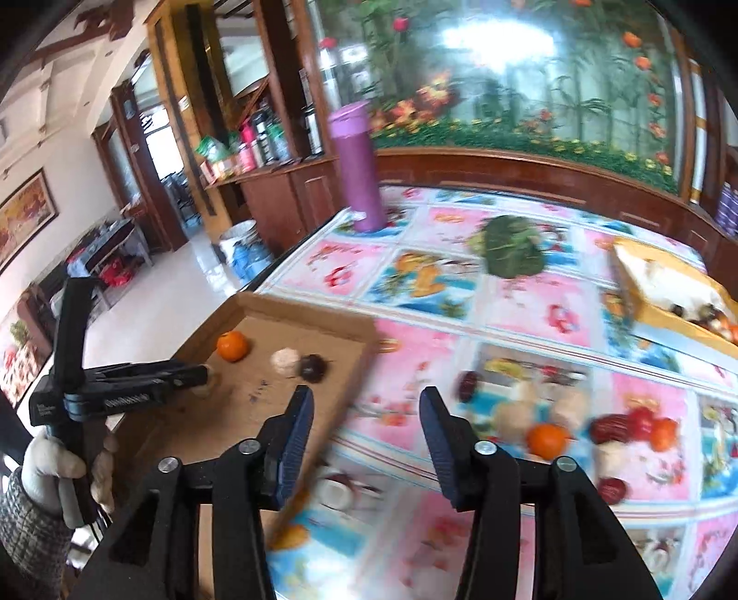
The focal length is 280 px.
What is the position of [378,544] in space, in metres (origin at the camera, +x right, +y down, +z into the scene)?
(0.010, 0.153, 0.147)

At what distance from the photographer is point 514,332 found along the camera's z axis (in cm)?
26.0

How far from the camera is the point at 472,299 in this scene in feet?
1.01

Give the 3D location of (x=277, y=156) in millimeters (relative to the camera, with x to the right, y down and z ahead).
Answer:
(-536, -995, 1476)

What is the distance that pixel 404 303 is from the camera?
1.055ft

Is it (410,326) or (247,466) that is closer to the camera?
(247,466)

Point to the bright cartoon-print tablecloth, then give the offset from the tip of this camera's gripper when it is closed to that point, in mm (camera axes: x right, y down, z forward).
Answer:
[554, 305], offset (218, -52, 145)

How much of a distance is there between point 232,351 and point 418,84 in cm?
128.4

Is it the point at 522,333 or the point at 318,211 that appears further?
the point at 318,211

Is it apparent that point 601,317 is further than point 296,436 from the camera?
Yes

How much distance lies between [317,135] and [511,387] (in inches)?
61.82

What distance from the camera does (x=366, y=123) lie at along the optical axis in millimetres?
354

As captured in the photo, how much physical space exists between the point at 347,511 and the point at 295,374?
0.14m

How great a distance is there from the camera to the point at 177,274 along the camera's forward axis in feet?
7.86

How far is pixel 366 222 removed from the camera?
1.516 feet

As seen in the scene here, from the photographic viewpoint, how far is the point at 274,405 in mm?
243

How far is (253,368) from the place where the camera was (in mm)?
280

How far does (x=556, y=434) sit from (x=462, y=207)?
430 millimetres
